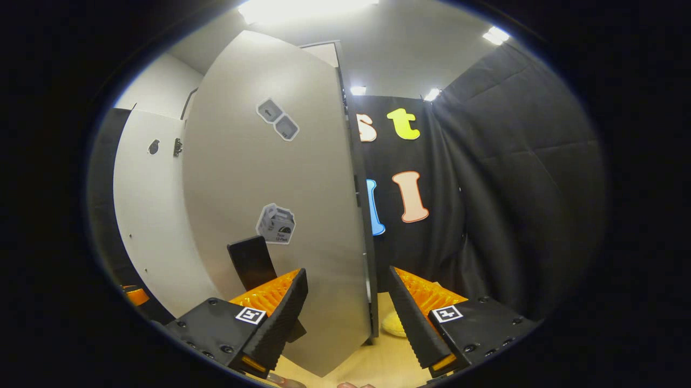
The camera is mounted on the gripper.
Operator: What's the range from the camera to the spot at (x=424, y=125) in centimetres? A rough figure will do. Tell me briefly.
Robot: Around 100 cm.
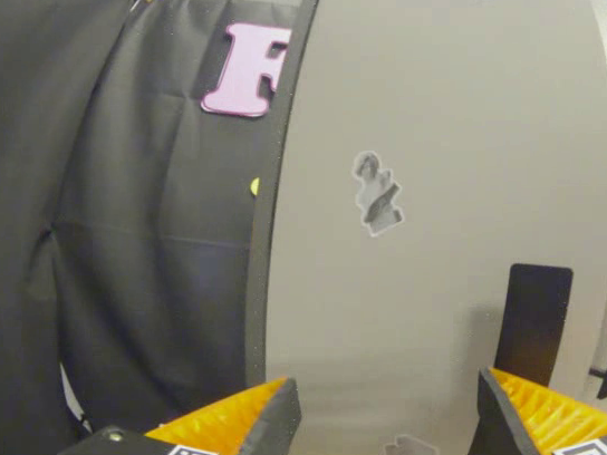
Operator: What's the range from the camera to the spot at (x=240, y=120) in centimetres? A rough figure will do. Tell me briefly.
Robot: Around 88 cm.
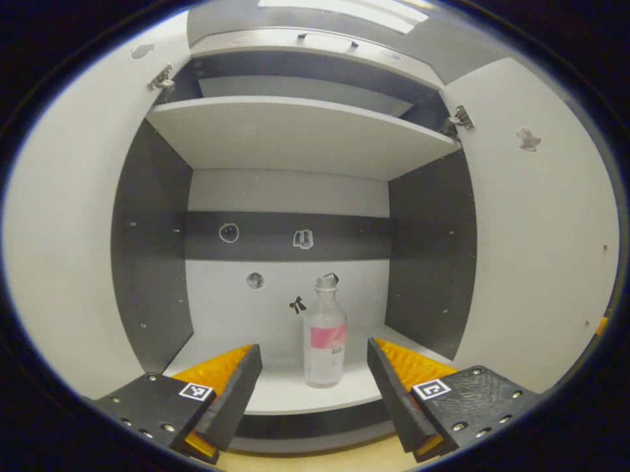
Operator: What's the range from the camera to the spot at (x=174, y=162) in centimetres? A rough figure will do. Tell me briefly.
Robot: Around 32 cm.
